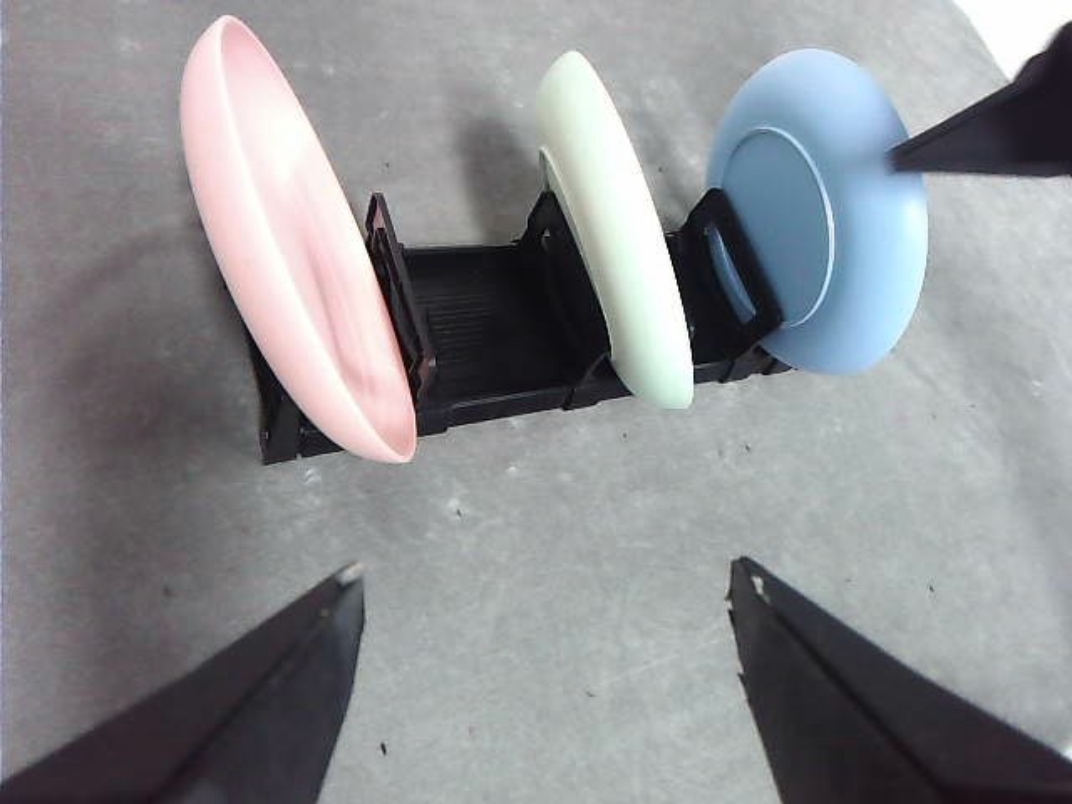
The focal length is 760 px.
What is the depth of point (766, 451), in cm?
53.5
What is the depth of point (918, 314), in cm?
67.1
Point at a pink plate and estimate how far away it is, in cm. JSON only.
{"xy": [344, 327], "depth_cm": 38.7}
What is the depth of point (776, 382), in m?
0.568
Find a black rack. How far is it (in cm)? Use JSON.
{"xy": [499, 327], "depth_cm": 48.5}
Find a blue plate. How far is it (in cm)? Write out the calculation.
Position in the image: (834, 225)
Opposite edges: (774, 60), (876, 360)
Apparent size = √((876 − 774)² + (360 − 60)²) = 317 px
True size ≈ 18.3 cm
Distance from the camera = focal length × true size / apparent size = 760 × 18.3 / 317 = 43.9 cm
